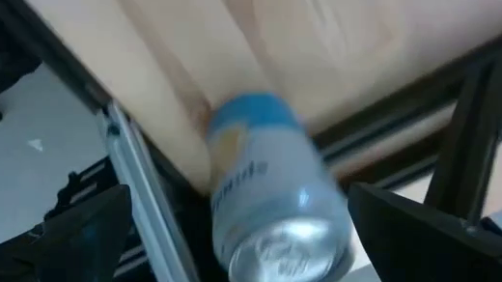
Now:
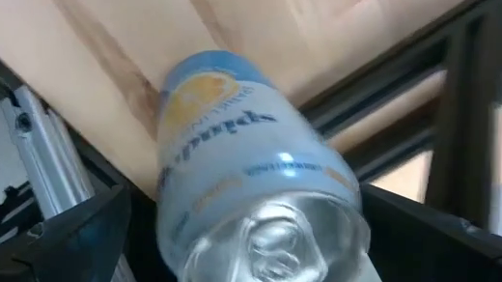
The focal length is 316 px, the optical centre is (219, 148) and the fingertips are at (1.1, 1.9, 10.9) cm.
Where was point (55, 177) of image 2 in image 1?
[137, 176]
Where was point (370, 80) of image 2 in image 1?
[390, 110]
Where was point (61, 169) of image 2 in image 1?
[142, 171]
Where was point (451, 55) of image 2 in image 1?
[464, 93]
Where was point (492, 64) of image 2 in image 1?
[498, 105]
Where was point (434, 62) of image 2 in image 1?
[451, 96]
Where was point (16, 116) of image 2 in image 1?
[108, 124]
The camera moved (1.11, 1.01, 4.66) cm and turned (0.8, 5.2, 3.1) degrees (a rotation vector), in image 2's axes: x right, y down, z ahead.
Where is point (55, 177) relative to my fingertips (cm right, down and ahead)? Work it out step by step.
In image 1: (137, 176)
Lens distortion: small
With the camera's turn undone = (137, 176) rotated by (-0.8, -5.2, -3.1) degrees = (107, 187)
Parallax in x = 107 - 55 = 52 px
Pixels from centre = 107 - 219 = -112 px
Depth = (focal length * move right - pixels from centre * move ahead) / parallax = (316 * 1.11 - (-112) * 4.66) / 52 = (350.76 - (-521.92)) / 52 = 872.68 / 52 = 16.8 cm
Right of the camera = (x - centre x) * depth / focal length = (55 - 219) * 16.8 / 316 = -8.7 cm
Down from the camera = (y - centre y) * depth / focal length = (177 - 148) * 16.8 / 316 = 1.5 cm
From the fingertips = (right, down, depth) - fingertips = (-8.7, 1.5, 16.8) - (1.1, 1.9, 10.9) = (-9.8, -0.4, 5.9) cm
If I closed now, would that point be between the fingertips? no
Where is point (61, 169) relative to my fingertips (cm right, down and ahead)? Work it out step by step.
In image 1: (142, 171)
Lens distortion: small
With the camera's turn undone = (142, 171) rotated by (-0.8, -5.2, -3.1) degrees = (112, 181)
Parallax in x = 112 - 61 = 51 px
Pixels from centre = 112 - 219 = -107 px
Depth = (focal length * move right - pixels from centre * move ahead) / parallax = (316 * 1.11 - (-107) * 4.66) / 51 = (350.76 - (-498.62)) / 51 = 849.38 / 51 = 16.7 cm
Right of the camera = (x - centre x) * depth / focal length = (61 - 219) * 16.7 / 316 = -8.3 cm
Down from the camera = (y - centre y) * depth / focal length = (169 - 148) * 16.7 / 316 = 1.1 cm
From the fingertips = (right, down, depth) - fingertips = (-8.3, 1.1, 16.7) - (1.1, 1.9, 10.9) = (-9.4, -0.8, 5.8) cm
If I closed now, would that point be between the fingertips? no
